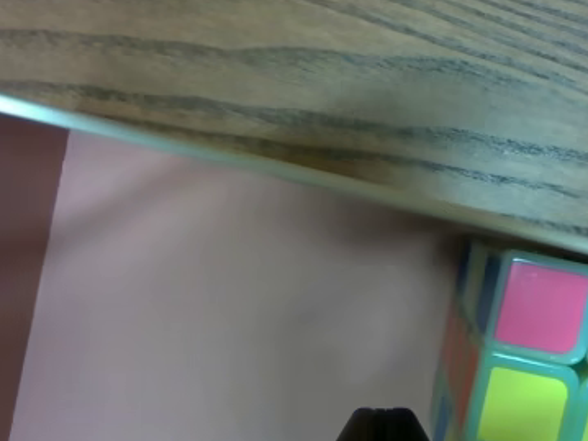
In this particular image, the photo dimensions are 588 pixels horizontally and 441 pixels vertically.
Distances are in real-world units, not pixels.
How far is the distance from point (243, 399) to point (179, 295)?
0.036m

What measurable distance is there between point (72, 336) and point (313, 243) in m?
0.078

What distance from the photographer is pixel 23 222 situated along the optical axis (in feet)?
0.511

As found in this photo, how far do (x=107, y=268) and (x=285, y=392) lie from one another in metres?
0.064

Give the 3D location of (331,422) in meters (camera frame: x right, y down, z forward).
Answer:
(0.011, 0.059, 0.153)

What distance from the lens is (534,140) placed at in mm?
141

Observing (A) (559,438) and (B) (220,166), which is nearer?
(A) (559,438)

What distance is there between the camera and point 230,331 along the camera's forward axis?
159 millimetres

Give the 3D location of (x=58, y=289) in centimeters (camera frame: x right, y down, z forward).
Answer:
(-6.9, 2.1, 16.8)

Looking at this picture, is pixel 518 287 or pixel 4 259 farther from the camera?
pixel 4 259

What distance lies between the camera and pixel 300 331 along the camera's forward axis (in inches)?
6.09

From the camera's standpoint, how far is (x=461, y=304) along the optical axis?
5.05 inches

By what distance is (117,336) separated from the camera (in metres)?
0.166

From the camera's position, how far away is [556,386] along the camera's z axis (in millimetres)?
89

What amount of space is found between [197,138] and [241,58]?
0.086ft

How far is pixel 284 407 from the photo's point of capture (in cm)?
15.6

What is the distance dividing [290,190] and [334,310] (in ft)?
0.120

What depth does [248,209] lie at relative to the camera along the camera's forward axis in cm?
15.7

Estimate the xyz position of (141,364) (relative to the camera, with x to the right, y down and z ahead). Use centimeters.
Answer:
(-4.4, 4.3, 16.4)

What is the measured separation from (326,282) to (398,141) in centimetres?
4.5
